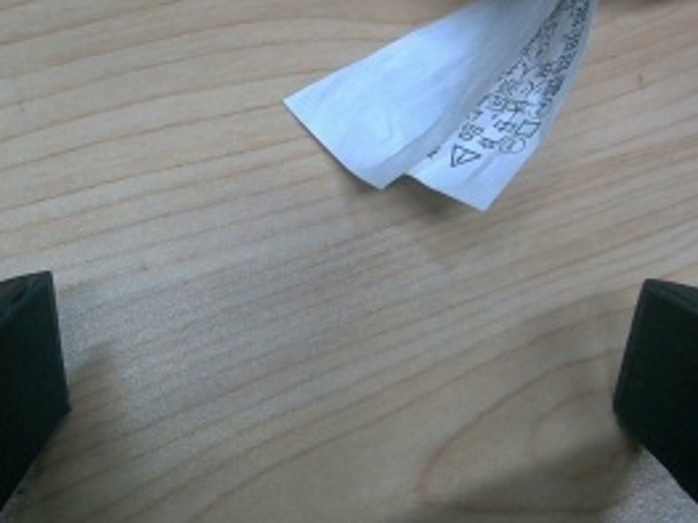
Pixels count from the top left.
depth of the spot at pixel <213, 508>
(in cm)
Roughly 8.7 centimetres from the viewpoint.
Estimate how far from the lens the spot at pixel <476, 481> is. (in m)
That's 0.093 metres.
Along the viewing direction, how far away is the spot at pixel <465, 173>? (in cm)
Roughly 10.6 centimetres from the viewpoint.
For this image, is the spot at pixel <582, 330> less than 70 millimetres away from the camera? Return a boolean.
False
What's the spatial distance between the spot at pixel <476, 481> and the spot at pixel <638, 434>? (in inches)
Estimated: 1.0 inches.
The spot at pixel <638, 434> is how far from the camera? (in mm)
Estimated at 95 millimetres.
